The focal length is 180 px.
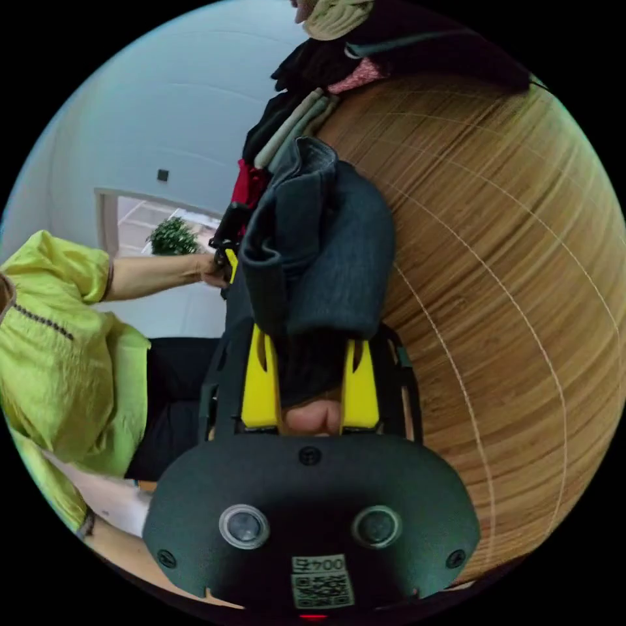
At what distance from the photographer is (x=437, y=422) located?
0.301ft

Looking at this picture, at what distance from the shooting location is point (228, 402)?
0.064 m

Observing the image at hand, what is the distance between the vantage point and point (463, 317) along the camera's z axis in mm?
94

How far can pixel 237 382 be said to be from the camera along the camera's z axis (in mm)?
71

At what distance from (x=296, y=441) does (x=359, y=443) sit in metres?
0.019

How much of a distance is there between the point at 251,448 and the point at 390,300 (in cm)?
13.7

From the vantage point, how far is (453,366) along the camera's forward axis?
0.308ft

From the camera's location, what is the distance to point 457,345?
0.095 meters

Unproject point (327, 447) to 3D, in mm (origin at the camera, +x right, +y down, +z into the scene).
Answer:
(4, 39, 46)

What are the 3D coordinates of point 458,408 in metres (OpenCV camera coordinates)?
(0.090, 0.057, 0.084)

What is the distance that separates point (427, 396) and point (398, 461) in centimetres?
8.0

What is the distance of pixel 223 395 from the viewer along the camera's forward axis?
0.218 feet

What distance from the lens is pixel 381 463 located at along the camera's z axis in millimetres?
41

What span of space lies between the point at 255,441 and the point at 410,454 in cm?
4.9

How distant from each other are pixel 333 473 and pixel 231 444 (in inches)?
1.28

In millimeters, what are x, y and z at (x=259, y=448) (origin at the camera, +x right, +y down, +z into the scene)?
(-17, 39, 45)

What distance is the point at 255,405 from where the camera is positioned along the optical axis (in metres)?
0.064
